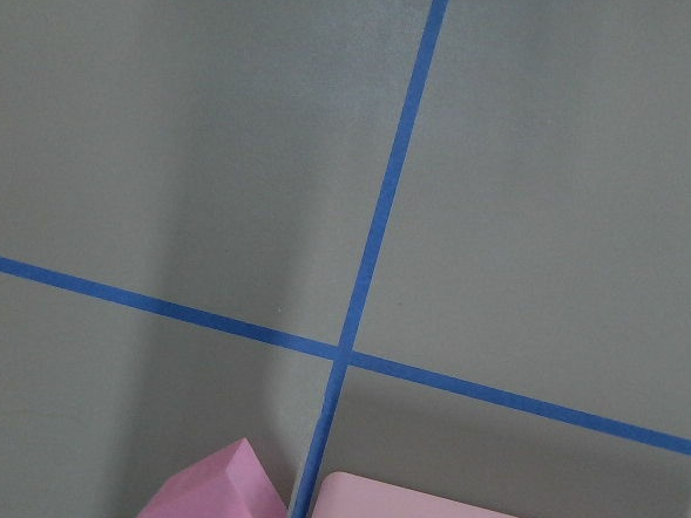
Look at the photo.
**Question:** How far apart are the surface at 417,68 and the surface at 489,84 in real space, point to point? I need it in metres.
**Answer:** ~0.049 metres

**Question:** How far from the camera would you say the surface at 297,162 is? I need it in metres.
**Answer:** ~0.362 metres

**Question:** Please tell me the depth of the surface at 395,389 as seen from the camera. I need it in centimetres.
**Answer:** ~36.6 centimetres

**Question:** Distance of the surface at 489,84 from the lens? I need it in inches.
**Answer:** ~14.1 inches

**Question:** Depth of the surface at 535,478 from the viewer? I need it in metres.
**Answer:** ~0.367 metres

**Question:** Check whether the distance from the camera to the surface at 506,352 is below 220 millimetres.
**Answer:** no

